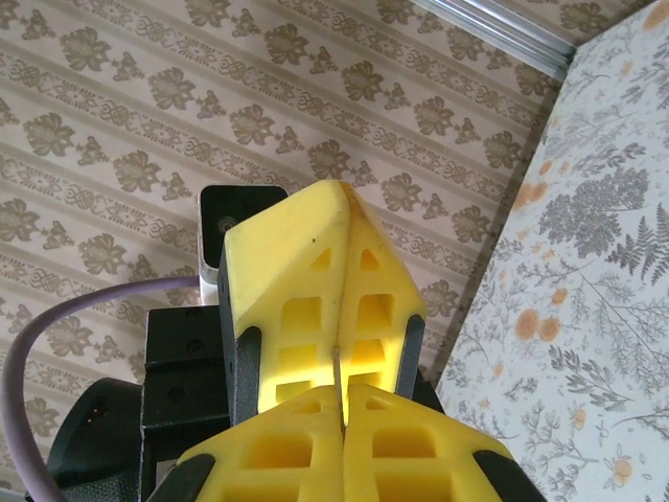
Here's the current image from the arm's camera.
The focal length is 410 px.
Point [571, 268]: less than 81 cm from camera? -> Yes.
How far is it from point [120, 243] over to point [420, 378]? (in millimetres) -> 621 mm.
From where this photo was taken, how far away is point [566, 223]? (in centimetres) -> 49.8 cm.
